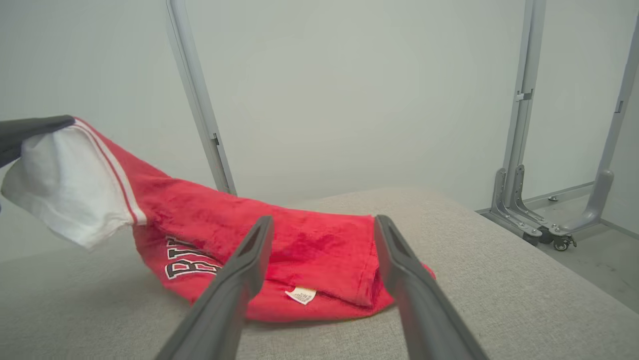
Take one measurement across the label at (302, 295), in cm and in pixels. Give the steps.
True span ≈ 3.0 cm
Edge pixels: (285, 292), (313, 298)
Apparent span = √((313 - 285)² + (298 - 292)²) = 29 px
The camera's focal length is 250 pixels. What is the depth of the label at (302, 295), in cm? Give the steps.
Depth = focal length · true span / apparent span = 250 · 3.0 / 29 = 25.9 cm
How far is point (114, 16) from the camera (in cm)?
58.7
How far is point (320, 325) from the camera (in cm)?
22.9
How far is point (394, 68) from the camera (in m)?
0.723
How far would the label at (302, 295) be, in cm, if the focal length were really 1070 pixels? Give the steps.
Depth = focal length · true span / apparent span = 1070 · 3.0 / 29 = 110.7 cm
